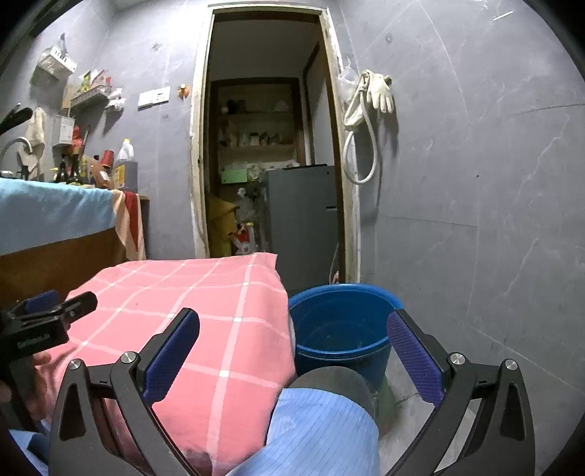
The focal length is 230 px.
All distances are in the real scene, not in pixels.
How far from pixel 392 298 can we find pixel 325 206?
101.9 centimetres

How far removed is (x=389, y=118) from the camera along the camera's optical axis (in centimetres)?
78.9

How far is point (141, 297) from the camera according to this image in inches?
12.97

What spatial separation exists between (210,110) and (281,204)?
1497mm

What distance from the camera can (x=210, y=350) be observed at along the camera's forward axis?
225mm

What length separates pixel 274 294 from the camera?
0.375 metres

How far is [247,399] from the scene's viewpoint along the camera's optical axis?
0.171 m

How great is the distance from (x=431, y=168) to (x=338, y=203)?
22.69 inches

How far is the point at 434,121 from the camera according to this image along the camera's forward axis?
54.9 centimetres

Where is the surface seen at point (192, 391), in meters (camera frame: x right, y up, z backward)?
(-0.092, -0.139, -0.164)

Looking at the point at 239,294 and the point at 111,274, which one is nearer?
the point at 239,294

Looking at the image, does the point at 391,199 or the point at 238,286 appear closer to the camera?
the point at 238,286

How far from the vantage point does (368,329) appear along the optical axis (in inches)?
20.81

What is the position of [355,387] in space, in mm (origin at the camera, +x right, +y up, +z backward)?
(66, -143, -184)

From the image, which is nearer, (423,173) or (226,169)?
(423,173)

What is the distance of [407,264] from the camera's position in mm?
827

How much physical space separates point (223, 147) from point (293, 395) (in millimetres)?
2263
